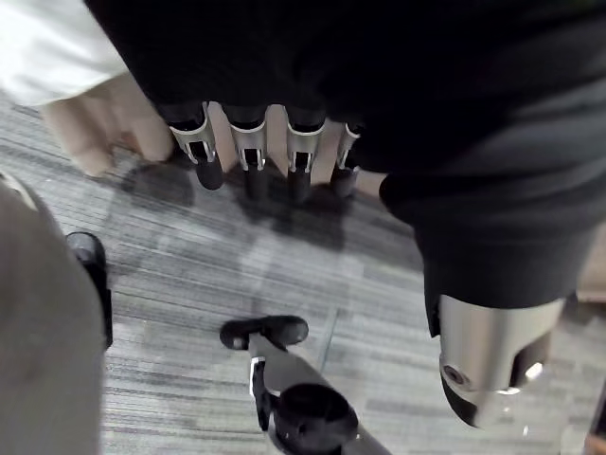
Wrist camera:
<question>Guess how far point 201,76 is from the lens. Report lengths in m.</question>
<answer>Roughly 0.067 metres from the viewpoint.</answer>
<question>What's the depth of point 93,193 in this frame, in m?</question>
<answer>I'd say 0.497 metres.</answer>
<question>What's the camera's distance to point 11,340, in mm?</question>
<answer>It's roughly 122 millimetres from the lens.</answer>
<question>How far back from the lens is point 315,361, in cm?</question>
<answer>It's 64.2 centimetres away.</answer>
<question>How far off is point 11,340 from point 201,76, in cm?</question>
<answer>Roughly 14.3 centimetres.</answer>
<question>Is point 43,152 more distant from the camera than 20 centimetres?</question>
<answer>yes</answer>
